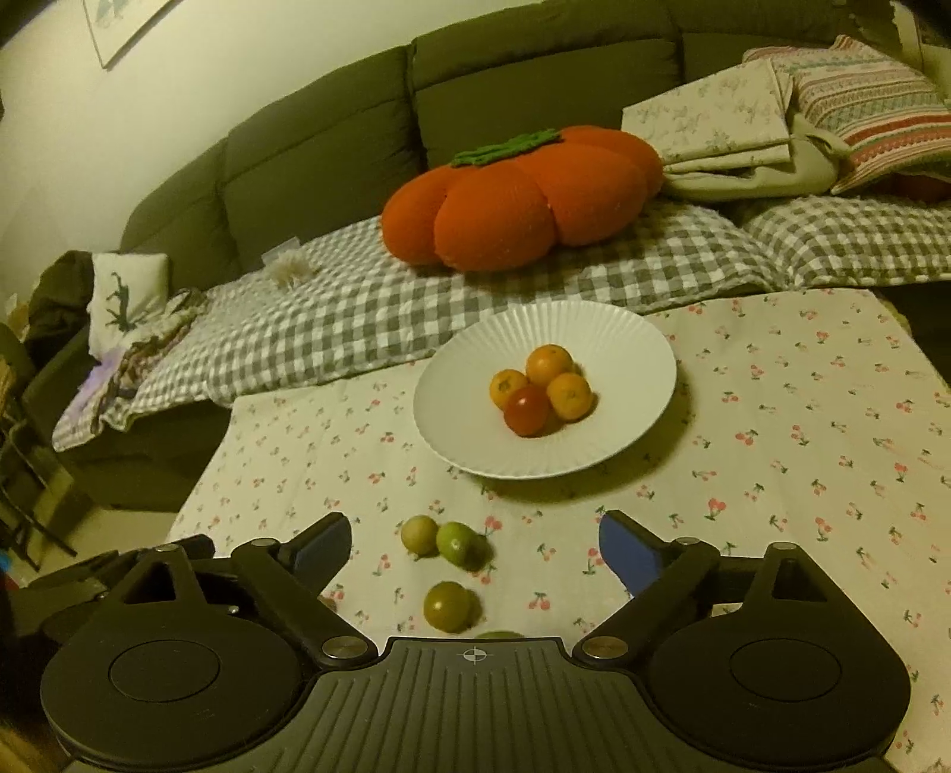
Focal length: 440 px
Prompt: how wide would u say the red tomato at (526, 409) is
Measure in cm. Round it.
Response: 3cm

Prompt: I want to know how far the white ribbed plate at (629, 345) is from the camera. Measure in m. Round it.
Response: 0.35m

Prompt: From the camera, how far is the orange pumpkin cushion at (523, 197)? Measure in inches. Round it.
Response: 16in

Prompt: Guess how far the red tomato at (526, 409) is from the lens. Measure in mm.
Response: 326mm

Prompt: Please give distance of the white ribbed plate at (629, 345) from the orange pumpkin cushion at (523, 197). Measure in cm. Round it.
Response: 18cm

